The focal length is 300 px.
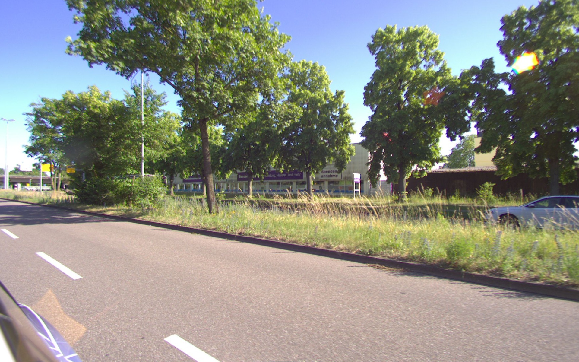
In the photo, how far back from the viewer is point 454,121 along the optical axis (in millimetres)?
22462

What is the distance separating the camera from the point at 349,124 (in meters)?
31.5

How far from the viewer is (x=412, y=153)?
24.0 m

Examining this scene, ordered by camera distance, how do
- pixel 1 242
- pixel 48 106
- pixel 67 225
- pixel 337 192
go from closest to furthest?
pixel 1 242 < pixel 67 225 < pixel 48 106 < pixel 337 192

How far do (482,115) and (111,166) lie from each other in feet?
82.2

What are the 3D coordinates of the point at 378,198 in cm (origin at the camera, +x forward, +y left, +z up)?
(3404, -1054, -207)

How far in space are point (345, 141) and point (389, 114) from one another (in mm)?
8258

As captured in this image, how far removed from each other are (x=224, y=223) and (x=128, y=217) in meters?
6.27

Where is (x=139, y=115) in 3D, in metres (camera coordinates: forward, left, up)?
(18.65, 9.02, 3.87)

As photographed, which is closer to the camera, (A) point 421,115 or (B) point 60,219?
(B) point 60,219

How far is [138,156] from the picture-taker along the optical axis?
734 inches

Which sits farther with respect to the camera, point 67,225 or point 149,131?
point 149,131

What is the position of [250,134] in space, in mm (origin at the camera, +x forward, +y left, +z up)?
(32030, 3685, 4696)

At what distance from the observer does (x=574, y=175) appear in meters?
21.5

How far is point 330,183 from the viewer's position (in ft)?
140

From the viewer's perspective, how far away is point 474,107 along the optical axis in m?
24.2

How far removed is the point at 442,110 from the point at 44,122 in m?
38.3

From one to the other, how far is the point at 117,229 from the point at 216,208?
377cm

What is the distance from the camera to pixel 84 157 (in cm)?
1858

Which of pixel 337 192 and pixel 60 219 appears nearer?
pixel 60 219

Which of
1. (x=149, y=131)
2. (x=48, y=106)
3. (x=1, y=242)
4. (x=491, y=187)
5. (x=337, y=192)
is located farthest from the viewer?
(x=337, y=192)

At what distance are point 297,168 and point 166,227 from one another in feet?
89.5

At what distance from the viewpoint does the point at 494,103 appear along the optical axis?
20373mm
